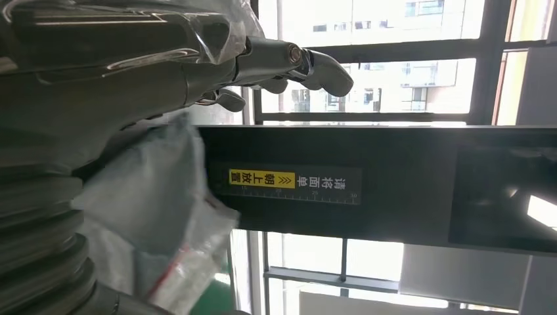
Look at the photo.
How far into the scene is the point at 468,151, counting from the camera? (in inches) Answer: Around 11.2 in.
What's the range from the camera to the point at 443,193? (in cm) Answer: Around 29.7 cm.
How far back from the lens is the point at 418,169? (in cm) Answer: Around 30.0 cm.
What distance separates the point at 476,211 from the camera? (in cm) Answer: Around 29.2 cm.
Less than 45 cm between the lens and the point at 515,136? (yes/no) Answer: Yes.
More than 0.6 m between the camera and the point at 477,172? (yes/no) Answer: No.
